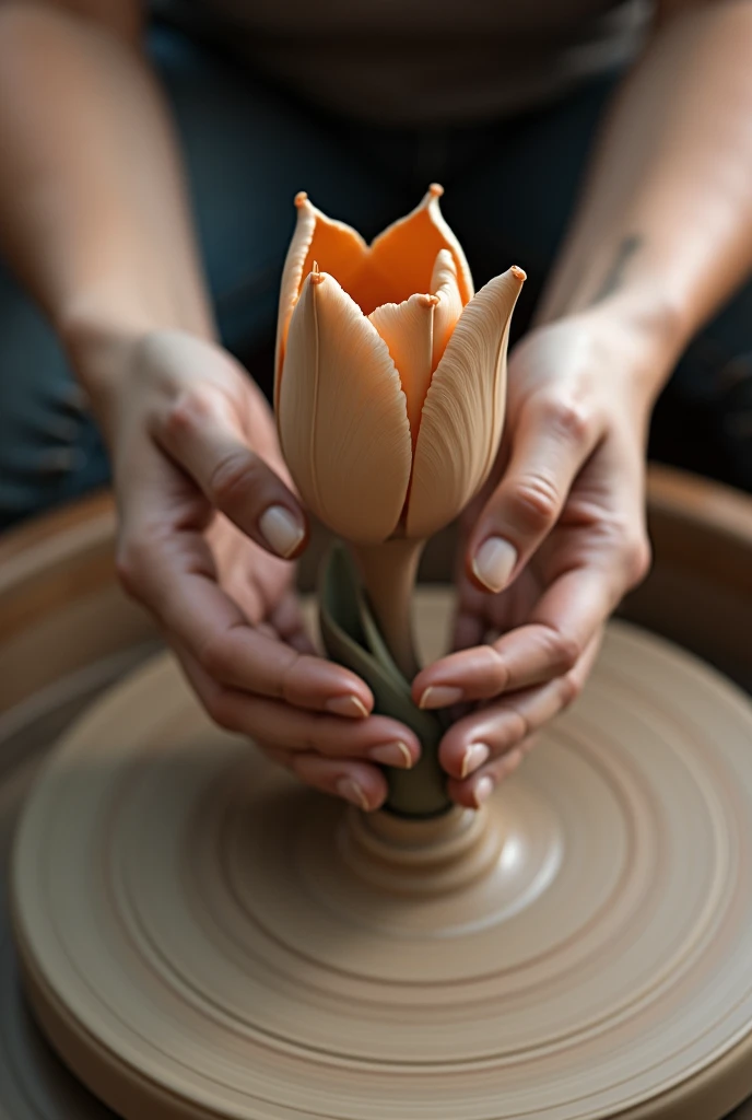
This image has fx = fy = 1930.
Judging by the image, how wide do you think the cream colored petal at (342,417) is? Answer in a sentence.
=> I'd say 3.6 cm.
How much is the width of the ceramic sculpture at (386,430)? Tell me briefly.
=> About 6.4 cm, judging by the image.
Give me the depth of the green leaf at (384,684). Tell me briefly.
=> Estimated at 60.7 cm.
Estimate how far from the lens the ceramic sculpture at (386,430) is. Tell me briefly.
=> Looks like 53.6 cm.
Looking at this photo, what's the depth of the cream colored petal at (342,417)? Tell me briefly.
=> Depth: 53.7 cm.
